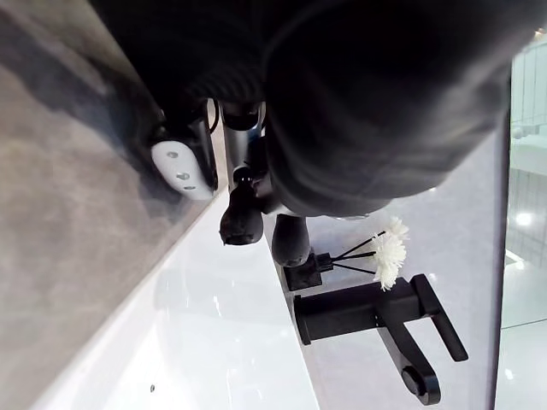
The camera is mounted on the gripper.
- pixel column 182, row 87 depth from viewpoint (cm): 8
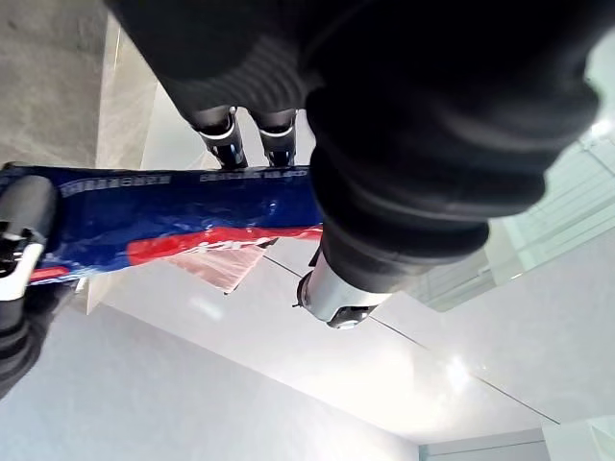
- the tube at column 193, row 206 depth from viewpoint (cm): 14
